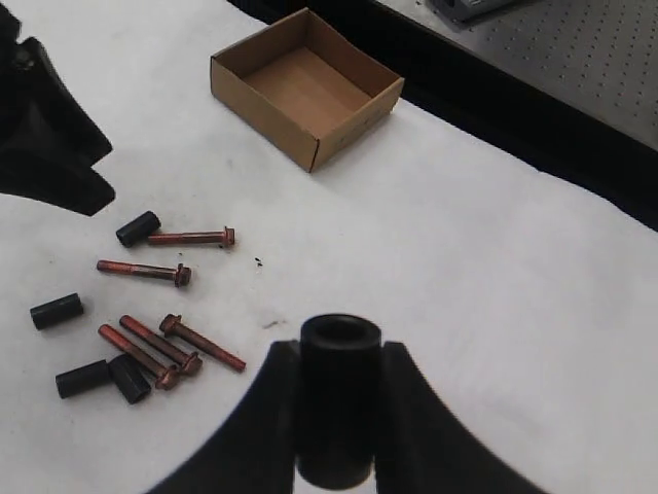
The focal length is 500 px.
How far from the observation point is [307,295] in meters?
0.450

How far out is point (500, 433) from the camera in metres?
0.431

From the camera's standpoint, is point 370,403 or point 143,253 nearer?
point 370,403

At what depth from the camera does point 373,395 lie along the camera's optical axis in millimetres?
108

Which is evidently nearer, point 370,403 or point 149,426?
point 370,403

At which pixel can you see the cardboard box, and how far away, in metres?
(262,108), 0.496 metres

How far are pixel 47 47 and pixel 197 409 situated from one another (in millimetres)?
397

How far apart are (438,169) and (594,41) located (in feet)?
1.031

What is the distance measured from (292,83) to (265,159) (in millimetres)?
112

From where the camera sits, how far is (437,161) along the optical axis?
57.4 centimetres

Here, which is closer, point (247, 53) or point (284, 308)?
point (284, 308)

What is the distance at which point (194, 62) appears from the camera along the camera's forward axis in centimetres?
55.7

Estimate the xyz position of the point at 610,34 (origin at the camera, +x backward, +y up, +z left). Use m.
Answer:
(-0.697, 0.263, -0.376)

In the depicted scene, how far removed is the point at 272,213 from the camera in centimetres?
48.5

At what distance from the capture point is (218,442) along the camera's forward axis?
0.249 feet

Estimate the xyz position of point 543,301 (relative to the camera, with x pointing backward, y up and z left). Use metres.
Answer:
(-0.512, -0.076, -0.208)

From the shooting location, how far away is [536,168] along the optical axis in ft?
2.046

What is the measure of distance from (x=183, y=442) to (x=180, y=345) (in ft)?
0.234
